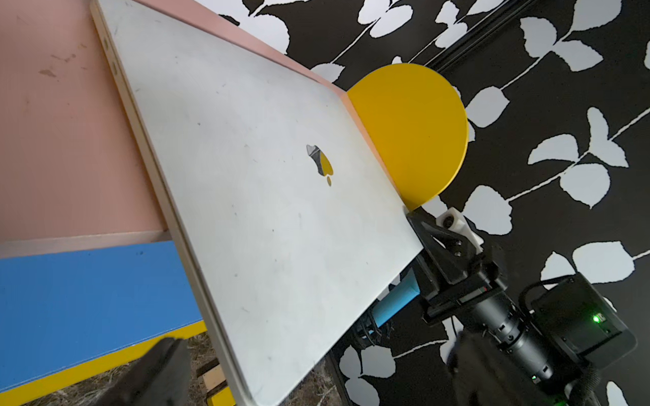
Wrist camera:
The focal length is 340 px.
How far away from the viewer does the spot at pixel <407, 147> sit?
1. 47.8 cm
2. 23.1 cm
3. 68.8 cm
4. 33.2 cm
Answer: 1
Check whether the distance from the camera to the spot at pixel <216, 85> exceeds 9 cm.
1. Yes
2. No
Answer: 1
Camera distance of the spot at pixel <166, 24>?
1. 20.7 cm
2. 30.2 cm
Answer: 1
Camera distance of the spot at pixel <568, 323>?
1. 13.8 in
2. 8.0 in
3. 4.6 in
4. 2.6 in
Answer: 1
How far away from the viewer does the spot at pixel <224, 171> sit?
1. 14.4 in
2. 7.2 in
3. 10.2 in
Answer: 2
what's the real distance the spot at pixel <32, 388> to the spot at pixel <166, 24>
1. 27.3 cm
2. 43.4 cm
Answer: 2
